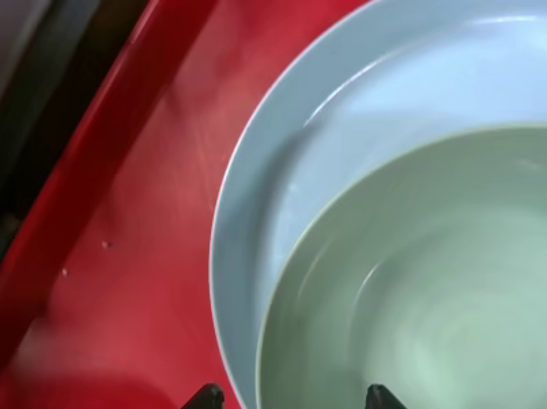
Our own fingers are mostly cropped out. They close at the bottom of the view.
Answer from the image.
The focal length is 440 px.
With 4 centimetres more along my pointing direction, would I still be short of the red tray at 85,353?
Yes
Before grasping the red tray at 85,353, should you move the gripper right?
No
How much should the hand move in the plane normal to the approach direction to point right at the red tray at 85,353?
Left 8.6 centimetres and down 4.4 centimetres
